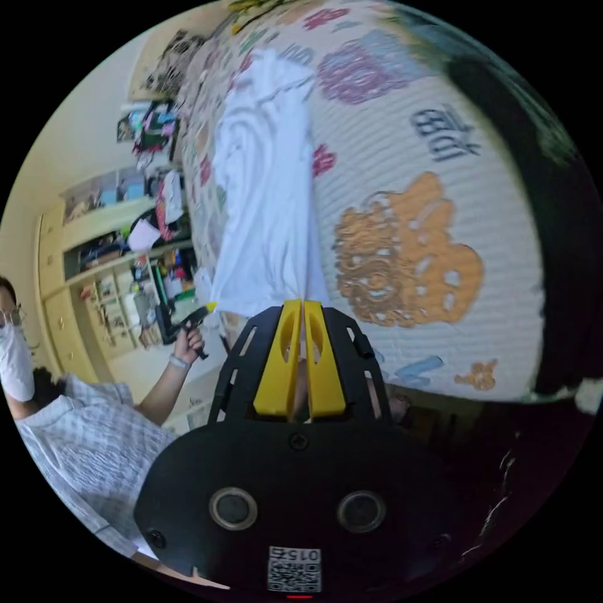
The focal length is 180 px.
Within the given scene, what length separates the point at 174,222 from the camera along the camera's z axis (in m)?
1.26

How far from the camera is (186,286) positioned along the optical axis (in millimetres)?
2419

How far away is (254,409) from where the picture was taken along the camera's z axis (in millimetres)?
61

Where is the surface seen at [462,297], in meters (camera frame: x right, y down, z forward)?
(0.168, -0.010, 0.141)

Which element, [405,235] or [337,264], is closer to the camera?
[405,235]

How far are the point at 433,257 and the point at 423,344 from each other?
106 mm

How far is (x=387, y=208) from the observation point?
0.17m

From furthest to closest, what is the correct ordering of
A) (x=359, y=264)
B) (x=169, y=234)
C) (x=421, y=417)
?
(x=169, y=234), (x=421, y=417), (x=359, y=264)

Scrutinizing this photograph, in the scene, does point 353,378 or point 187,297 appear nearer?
point 353,378

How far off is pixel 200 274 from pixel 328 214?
0.86 m

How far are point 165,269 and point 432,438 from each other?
332.8cm

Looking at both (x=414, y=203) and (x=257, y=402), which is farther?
(x=414, y=203)

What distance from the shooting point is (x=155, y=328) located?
6.424ft

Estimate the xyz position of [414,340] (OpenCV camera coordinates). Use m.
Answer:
(0.141, 0.042, 0.197)

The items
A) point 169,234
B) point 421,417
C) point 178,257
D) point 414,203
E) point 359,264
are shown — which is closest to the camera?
point 414,203

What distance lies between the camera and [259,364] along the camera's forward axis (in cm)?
7.5

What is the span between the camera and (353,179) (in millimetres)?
181

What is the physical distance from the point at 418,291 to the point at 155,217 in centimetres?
225.0

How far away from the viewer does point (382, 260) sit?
0.646 ft

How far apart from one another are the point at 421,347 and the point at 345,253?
160 millimetres

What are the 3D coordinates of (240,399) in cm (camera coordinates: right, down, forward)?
(-2.4, 3.6, 6.1)

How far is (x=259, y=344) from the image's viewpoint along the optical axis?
0.09 m

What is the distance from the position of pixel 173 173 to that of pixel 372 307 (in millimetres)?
1934
